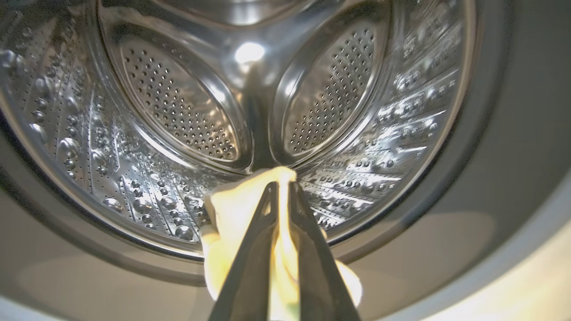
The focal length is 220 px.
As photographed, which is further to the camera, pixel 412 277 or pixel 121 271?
pixel 121 271

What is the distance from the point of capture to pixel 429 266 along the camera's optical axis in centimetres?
13.1

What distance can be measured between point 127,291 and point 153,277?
0.023 meters

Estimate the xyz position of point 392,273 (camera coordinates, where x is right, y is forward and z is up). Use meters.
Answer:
(0.073, 0.147, -0.071)

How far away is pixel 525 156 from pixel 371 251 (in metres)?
0.110

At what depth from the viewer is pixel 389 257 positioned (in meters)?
0.153

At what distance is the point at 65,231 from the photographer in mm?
172

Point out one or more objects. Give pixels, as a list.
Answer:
- cream garment (232, 214)
- washer (178, 111)

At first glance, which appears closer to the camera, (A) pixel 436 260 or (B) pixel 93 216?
(A) pixel 436 260

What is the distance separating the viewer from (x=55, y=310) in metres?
0.135

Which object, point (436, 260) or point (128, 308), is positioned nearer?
point (436, 260)

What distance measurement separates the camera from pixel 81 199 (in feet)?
0.642

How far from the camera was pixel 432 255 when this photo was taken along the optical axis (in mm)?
129

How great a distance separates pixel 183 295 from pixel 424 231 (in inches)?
8.13

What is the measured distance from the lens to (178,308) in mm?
184

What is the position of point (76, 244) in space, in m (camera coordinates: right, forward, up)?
(-0.177, 0.174, -0.063)

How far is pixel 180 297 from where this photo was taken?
0.193 metres
